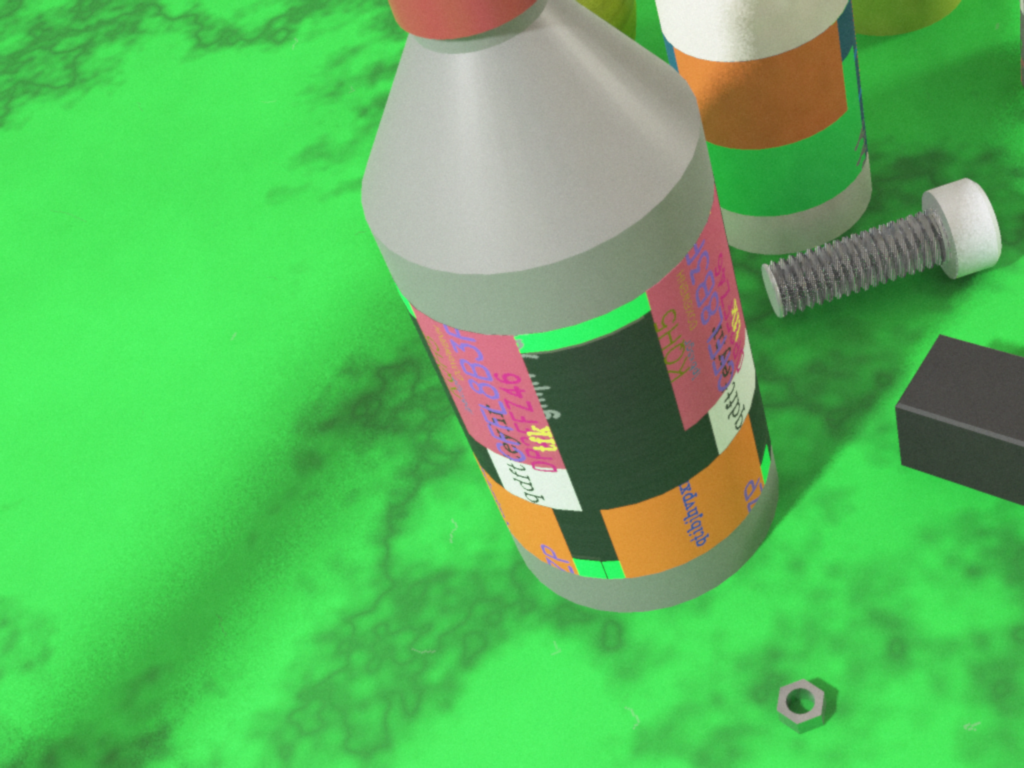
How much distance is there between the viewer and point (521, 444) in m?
0.30

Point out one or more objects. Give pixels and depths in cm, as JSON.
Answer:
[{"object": "nut", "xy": [795, 695], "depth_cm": 31.3}]

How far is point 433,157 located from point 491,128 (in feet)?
0.04

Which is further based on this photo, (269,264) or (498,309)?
(269,264)

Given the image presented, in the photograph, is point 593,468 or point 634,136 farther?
point 593,468

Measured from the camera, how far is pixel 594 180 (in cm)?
25.5

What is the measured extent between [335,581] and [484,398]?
103 mm

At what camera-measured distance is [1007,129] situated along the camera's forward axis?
417mm

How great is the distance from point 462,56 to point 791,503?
6.09 inches

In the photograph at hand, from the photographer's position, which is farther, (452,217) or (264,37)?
(264,37)

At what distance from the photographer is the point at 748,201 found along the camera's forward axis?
39.6 centimetres

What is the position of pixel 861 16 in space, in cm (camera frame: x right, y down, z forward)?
(11.4, -12.0, 45.8)

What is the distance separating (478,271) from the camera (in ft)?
0.85

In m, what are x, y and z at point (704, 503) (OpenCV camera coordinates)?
(0.043, 0.027, 0.318)

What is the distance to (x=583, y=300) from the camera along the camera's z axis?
0.868 ft

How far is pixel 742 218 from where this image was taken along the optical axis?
403 millimetres

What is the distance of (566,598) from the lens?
34.9 cm

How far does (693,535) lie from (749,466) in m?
0.02
